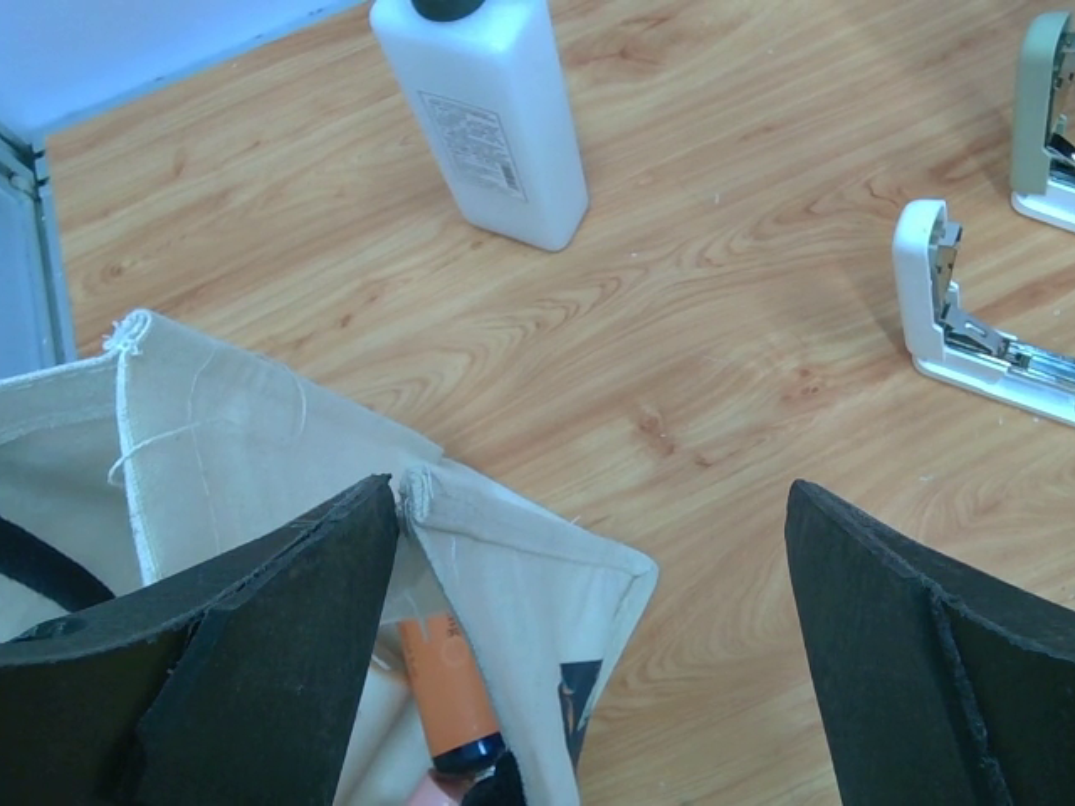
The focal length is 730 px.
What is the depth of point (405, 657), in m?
0.338
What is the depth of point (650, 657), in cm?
36.8
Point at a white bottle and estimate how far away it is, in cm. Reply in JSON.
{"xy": [471, 51], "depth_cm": 31.5}
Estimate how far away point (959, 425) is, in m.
0.390
